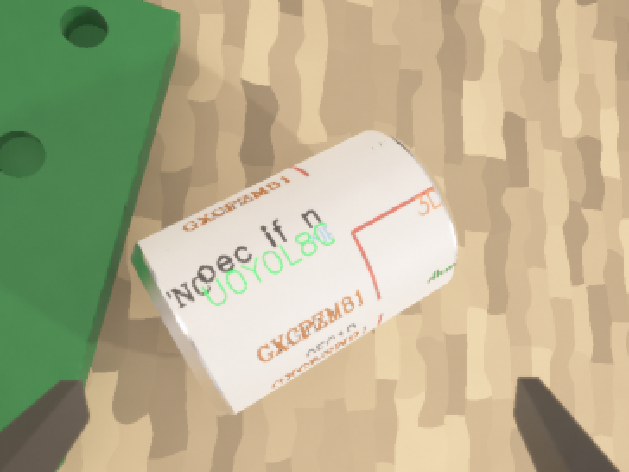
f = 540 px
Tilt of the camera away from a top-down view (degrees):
16 deg
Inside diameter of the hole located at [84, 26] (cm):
1.8 centimeters
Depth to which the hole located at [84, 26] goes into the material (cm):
1.5 centimeters
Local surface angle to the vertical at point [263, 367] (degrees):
49 deg
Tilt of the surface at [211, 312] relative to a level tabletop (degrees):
2 deg
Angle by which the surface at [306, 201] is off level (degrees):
31 deg
